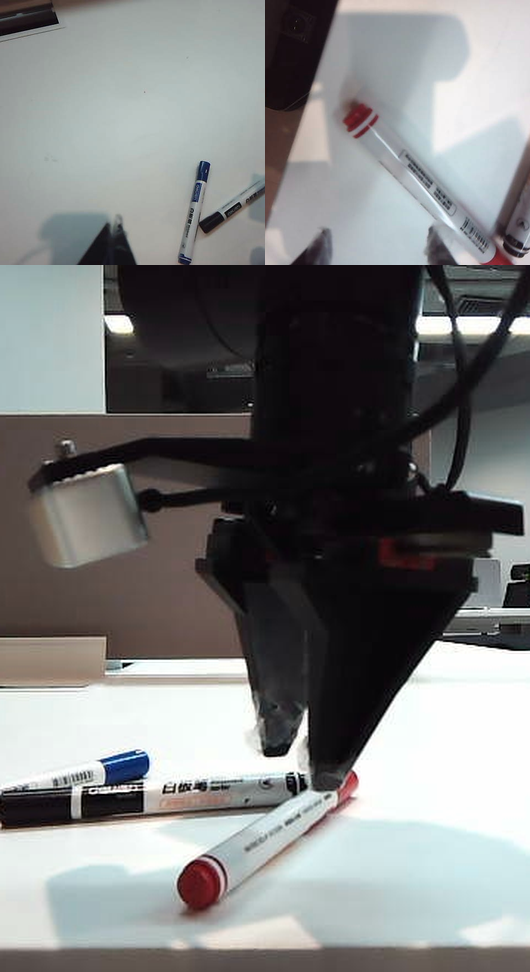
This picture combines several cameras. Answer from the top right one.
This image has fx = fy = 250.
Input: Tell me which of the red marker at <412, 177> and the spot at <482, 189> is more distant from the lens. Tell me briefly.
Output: The spot at <482, 189>, it's more distant.
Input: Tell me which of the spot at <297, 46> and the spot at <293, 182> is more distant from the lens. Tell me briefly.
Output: The spot at <297, 46>, it's more distant.
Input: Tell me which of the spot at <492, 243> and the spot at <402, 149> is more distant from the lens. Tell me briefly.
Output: The spot at <492, 243>, it's more distant.
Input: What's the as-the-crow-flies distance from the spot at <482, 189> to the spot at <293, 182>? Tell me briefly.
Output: It comes to 109 millimeters.
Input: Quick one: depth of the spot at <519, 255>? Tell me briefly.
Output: Roughly 143 millimeters from the viewpoint.
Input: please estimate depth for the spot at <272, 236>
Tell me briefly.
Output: Depth: 153 millimeters.
